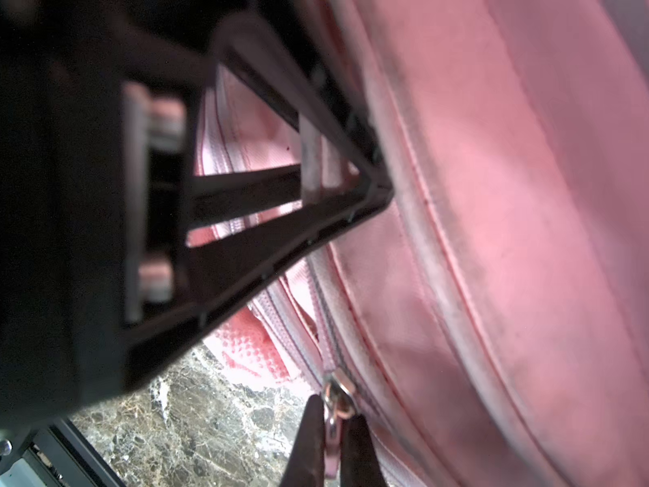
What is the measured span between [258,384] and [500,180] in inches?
7.17

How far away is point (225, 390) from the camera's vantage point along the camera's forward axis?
0.191 metres

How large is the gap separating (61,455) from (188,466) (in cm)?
12.2

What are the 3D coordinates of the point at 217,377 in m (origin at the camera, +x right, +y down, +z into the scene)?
(-0.076, 0.089, 0.192)

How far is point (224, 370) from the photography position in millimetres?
191

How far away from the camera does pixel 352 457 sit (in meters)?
0.063

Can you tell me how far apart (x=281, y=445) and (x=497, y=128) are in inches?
8.22

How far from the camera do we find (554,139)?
58 mm

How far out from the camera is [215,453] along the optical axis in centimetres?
19.6

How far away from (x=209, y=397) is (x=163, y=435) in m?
0.052

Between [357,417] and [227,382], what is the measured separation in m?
0.150

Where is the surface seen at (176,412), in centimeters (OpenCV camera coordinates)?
(-11.0, 11.8, 20.1)

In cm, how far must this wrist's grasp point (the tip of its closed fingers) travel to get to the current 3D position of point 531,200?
8.4

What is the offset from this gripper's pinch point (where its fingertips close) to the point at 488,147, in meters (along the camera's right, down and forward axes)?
(0.035, -0.073, -0.034)

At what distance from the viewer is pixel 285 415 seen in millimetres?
182

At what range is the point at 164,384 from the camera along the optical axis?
20.2 cm

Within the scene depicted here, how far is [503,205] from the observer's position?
58 millimetres

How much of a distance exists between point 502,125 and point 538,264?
2.9cm

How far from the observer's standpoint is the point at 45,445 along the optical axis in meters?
0.230

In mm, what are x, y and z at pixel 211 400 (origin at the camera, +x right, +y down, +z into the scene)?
(-82, 106, 194)
